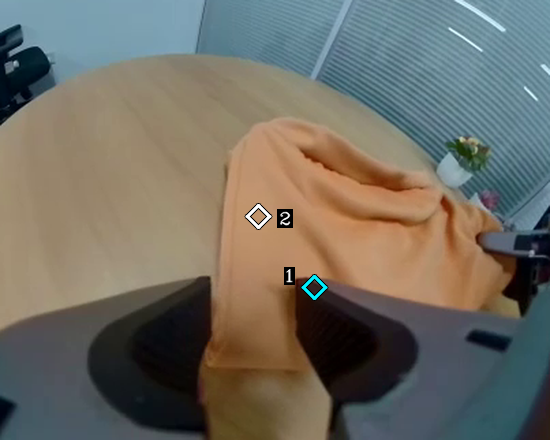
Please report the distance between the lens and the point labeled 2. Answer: 5.2 in
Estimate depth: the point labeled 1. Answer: 3.7 in
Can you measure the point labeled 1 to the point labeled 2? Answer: 2.3 in
